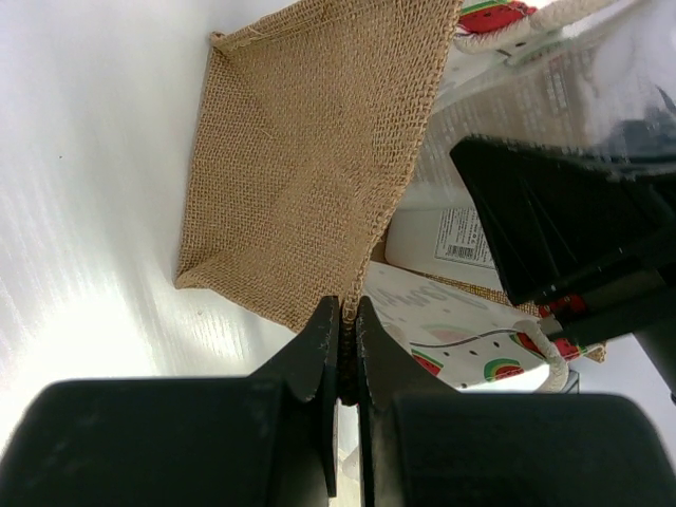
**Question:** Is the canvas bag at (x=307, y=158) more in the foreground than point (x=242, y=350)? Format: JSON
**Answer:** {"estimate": true}

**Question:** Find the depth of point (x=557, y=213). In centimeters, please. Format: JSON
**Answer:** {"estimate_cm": 15.9}

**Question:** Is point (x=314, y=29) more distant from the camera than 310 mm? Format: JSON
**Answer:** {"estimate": false}

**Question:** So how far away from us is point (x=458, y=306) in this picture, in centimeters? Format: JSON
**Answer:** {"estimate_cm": 25.1}

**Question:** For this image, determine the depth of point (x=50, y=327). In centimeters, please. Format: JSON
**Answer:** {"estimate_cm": 19.2}

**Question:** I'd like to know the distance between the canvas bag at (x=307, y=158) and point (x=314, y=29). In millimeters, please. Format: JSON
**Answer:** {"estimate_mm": 51}

